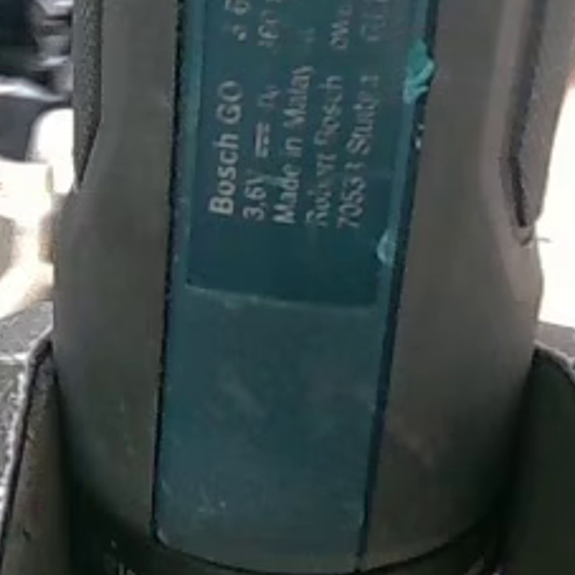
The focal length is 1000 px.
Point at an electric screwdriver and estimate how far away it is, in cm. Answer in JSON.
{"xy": [325, 18], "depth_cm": 6.0}
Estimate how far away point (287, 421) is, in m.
0.068
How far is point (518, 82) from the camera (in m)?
0.063
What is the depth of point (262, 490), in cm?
7.0
